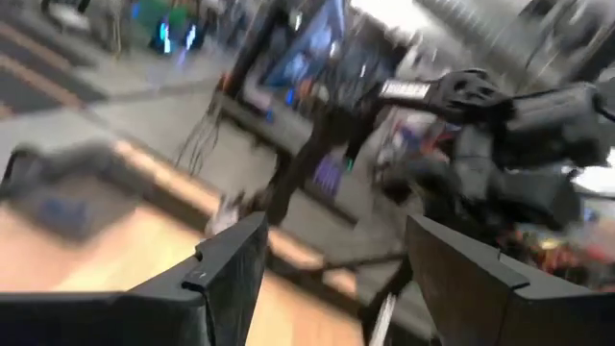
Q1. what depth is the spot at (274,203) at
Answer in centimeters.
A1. 66.5 centimeters or so.

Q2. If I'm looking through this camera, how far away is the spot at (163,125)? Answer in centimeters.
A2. The spot at (163,125) sits about 292.8 centimeters away.

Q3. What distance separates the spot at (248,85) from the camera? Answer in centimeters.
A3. It's about 117.5 centimeters away.

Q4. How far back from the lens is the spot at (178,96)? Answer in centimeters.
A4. Approximately 373.1 centimeters.

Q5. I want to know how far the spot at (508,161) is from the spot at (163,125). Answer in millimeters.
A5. Just about 3100 millimeters.

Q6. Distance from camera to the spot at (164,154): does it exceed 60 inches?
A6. Yes.

